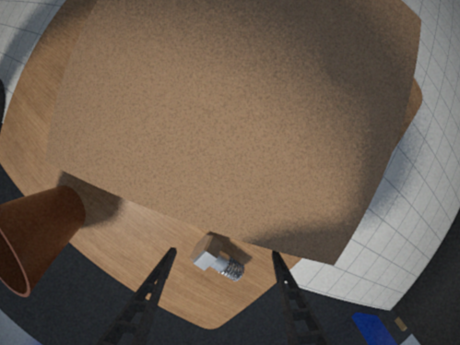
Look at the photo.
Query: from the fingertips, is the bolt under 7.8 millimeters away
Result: no
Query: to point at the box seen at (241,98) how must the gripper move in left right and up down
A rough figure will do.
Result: right 13 millimeters / up 114 millimeters
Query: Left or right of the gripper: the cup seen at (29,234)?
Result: left
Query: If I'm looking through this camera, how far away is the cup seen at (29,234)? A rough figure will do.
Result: 96 millimeters
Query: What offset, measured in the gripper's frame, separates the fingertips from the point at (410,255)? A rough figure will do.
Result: right 296 millimeters / down 88 millimeters / forward 57 millimeters
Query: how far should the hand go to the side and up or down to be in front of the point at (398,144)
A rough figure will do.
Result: right 201 millimeters / up 84 millimeters
